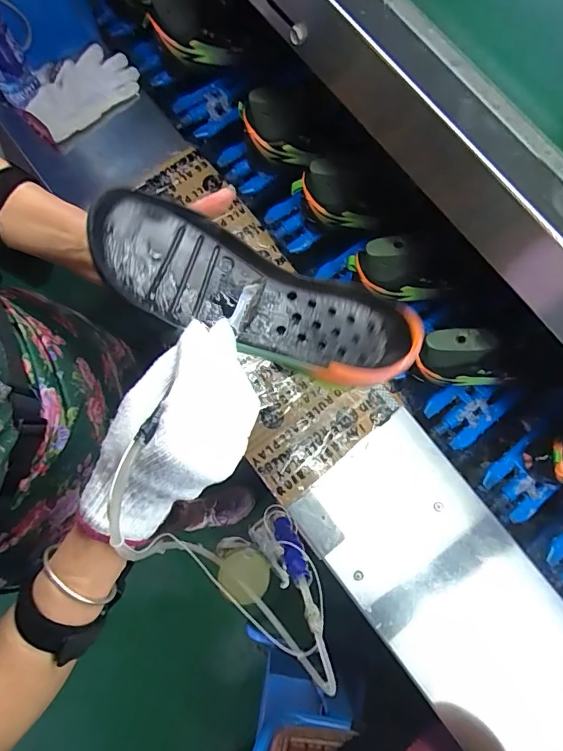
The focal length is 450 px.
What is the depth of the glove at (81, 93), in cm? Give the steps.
Opposite edges: (32, 123), (128, 60)
Physical span ≈ 20.1 cm
Span in the image = √((128 - 32)² + (123 - 60)²) = 115 px
Distance from the camera = focal length · physical span / span in the image = 450 · 20.1 / 115 = 78.7 cm
